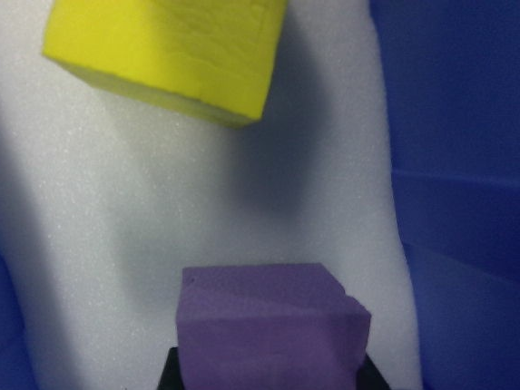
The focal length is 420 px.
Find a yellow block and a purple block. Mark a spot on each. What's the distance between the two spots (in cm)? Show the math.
Yellow block: at (165, 50), depth ≈ 10.8 cm
Purple block: at (270, 350), depth ≈ 12.7 cm
Difference in the image plane ≈ 8.8 cm
Depth difference = 12.7 - 10.8 = 1.9 cm
Total distance = √(difference in the image plane² + depth difference²) = √(8.8² + 1.9²) = 9.0 cm
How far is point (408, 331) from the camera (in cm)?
19.4
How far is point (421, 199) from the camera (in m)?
0.164
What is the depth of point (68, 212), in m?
0.174
